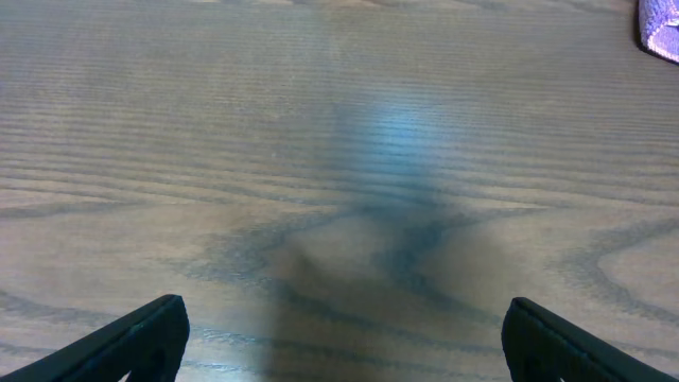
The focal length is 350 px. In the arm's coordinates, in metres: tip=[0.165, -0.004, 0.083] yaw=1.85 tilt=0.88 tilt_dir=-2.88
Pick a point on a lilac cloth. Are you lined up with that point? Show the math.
Lilac cloth: at (661, 33)
Where the gripper would land, going straight down: (335, 330)
Gap right in the picture ≈ 0.257 m
Gap up in the picture ≈ 0.222 m
Picture right, in the arm's axes = (cos(yaw), sin(yaw)) = (cos(1.85), sin(1.85)) = (-0.276, 0.961)
Picture up, in the arm's axes = (-sin(yaw), cos(yaw)) = (-0.961, -0.276)
Move = gap right × picture right + gap up × picture up = 0.257 × (-0.276, 0.961) + 0.222 × (-0.961, -0.276) = (-0.284, 0.186) m
New position = tip + move = (0.165, -0.004) + (-0.284, 0.186) = (-0.119, 0.182) m
Distance to move = √((-0.284)² + 0.186²) = 0.339 m
Lined up (within 0.02 m)? 0.339 ≥ 0.02, so no
